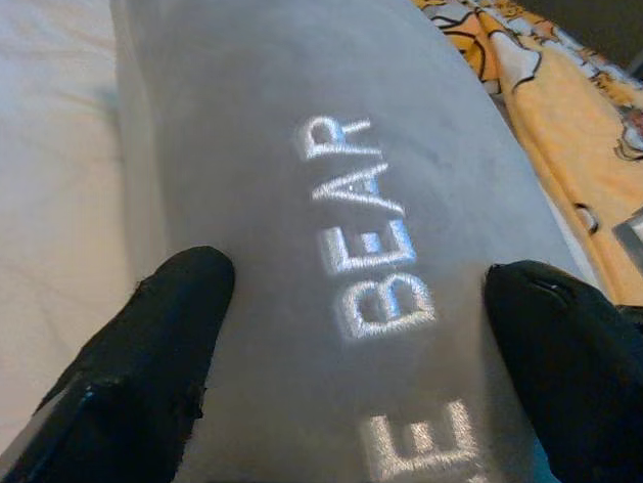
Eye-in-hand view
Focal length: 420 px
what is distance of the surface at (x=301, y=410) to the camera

Roughly 8.8 cm

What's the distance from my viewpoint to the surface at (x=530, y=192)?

Roughly 13.9 cm

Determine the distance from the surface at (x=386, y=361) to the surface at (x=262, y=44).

Roughly 11.2 cm

